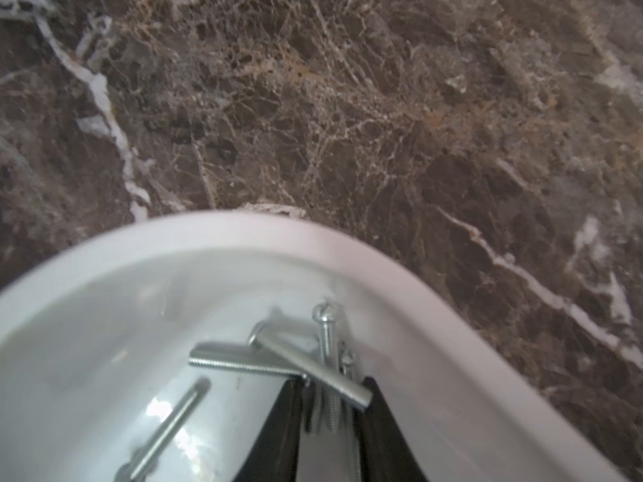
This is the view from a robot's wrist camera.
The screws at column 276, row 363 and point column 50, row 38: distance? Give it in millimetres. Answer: 155
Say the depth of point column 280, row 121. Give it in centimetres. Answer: 11.6
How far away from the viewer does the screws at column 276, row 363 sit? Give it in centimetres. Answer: 9.6
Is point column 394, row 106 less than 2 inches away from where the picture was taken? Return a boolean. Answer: False
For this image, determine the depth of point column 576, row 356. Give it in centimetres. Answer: 10.9
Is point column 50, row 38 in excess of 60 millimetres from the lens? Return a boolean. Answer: True
